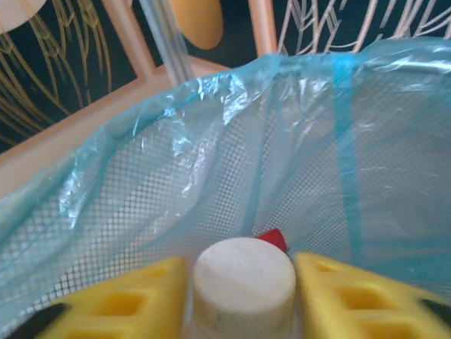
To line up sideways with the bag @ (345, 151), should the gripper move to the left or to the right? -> Right
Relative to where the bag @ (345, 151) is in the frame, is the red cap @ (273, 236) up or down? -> Down
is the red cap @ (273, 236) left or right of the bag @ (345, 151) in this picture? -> Left
